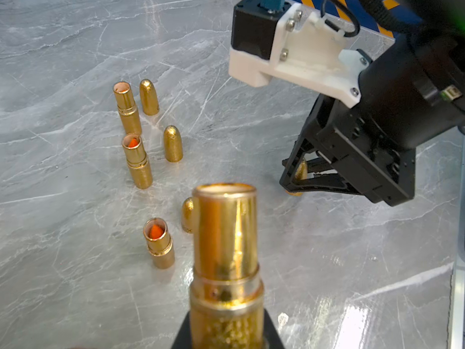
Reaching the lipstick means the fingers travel 0.0 inches to the left, 1.6 inches up and 0.6 inches back.
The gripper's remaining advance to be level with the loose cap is 7.5 inches.
